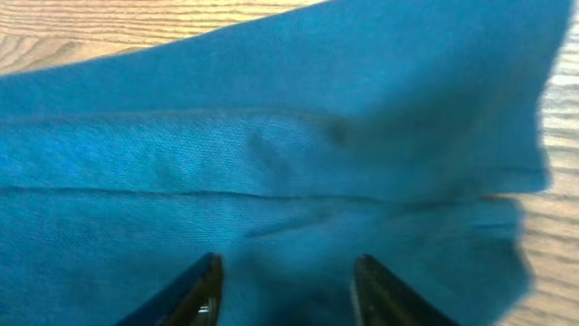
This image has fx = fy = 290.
**For the log: distance between the blue cloth seen at (270, 136) and the spot at (282, 190) (centimetres)?**
About 3.1 cm.

**Depth to the spot at (282, 190), please. (in centimetres)**
About 16.7 cm.

**How much larger is the depth of the spot at (50, 197) than that of the blue cloth seen at (270, 136) (centimetres)?**
About 3.8 cm.

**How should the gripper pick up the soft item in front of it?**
Pinch a raised fold and lift gently

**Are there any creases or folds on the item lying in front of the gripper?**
Yes, it has several creases and folds running across it.

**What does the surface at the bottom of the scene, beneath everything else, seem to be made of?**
Wood or wood-look material

**Between the spot at (254, 302) and the spot at (465, 157), which is nearer the lens?**
The spot at (465, 157).

